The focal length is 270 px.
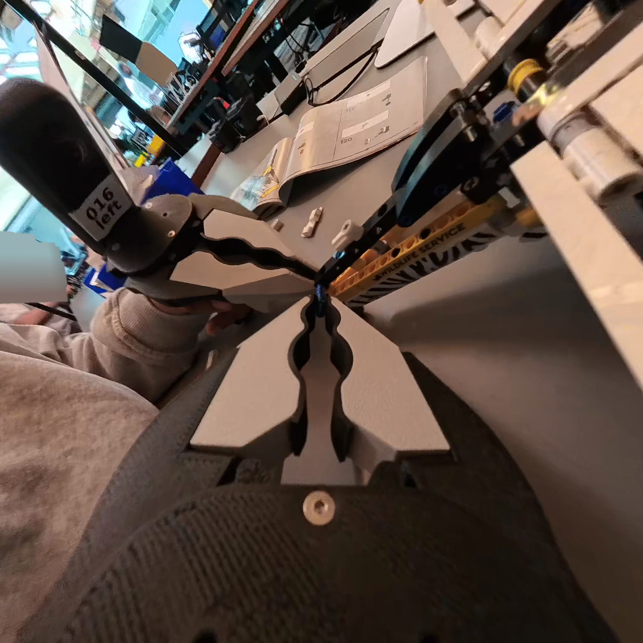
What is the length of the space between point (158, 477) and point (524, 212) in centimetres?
13.2

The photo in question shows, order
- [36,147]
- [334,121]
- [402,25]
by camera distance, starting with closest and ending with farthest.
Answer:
[36,147] → [334,121] → [402,25]

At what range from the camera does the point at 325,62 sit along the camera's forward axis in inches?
20.05

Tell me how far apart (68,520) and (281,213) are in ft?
1.109

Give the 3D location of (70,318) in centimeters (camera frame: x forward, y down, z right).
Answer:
(138.6, -1.6, -128.8)

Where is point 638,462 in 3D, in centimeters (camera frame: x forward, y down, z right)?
(9.1, 4.8, 10.7)

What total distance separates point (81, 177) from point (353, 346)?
187 mm

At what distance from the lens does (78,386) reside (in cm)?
21.1

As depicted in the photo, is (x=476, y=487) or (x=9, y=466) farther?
(x=9, y=466)

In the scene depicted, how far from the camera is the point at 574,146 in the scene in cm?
6.2

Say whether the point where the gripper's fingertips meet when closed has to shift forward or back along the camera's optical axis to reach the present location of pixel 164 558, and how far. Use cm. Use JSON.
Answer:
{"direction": "back", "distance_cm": 10.9}

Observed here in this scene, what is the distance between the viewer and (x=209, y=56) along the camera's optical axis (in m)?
2.104

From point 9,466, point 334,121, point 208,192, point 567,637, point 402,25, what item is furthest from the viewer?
point 208,192

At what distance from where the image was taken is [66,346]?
1.101 ft

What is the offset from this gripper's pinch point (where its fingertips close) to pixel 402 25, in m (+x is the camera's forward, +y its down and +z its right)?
(0.200, -0.373, 0.106)

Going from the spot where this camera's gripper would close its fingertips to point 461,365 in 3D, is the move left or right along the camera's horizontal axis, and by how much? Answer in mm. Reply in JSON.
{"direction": "right", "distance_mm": 72}

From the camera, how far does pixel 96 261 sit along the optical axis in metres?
0.490

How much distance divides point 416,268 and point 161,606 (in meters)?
0.136

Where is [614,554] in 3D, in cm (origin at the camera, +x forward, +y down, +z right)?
(8.6, 7.5, 9.4)

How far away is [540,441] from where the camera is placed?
0.356 feet

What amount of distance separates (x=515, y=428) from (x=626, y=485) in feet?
0.107

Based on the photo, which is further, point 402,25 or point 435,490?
point 402,25

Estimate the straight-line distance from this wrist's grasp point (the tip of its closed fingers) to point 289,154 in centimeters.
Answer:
32.4

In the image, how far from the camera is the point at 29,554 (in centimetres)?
14.3

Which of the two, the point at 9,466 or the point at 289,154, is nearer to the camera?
the point at 9,466

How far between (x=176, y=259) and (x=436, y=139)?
6.65 inches

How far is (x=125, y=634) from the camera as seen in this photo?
1.46 inches
